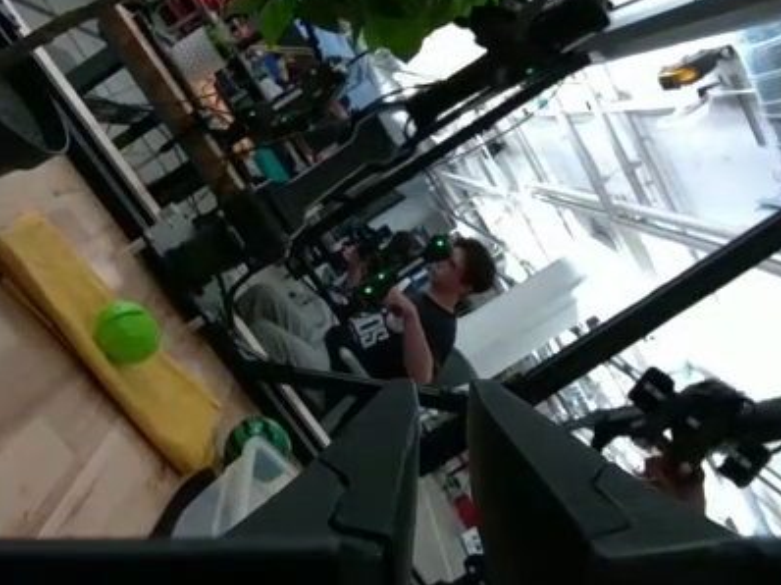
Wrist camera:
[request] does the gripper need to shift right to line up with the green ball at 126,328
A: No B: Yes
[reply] A
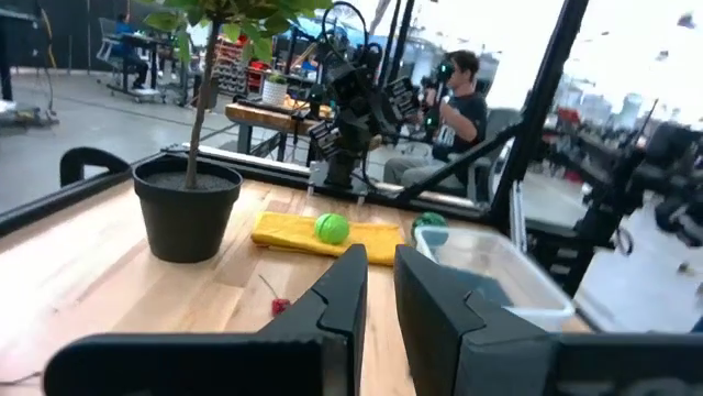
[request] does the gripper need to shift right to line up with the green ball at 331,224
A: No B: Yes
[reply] A
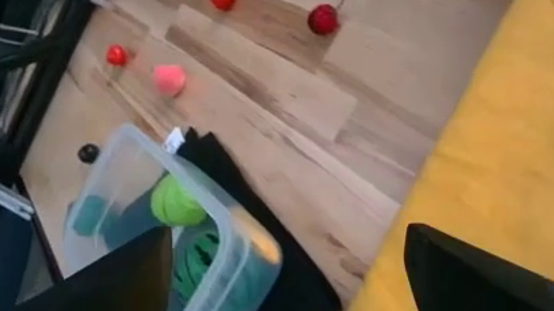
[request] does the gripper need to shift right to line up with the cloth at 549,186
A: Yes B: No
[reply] A
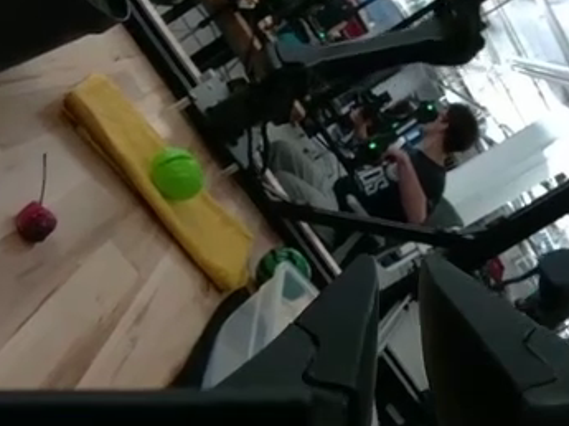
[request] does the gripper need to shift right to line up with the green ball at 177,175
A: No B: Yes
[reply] A
